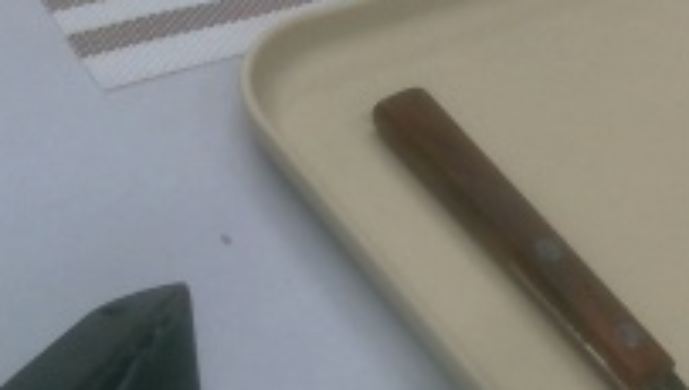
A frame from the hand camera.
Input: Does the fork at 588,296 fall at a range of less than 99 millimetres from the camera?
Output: no
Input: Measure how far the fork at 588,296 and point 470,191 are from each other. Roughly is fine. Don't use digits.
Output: thirty-nine millimetres
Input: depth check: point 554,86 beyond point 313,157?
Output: yes
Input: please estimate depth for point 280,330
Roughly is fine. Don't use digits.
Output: one hundred sixty-two millimetres
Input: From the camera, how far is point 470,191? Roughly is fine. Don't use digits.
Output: one hundred eighty-two millimetres
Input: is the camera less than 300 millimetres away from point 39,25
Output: yes
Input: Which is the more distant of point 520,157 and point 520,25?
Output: point 520,25
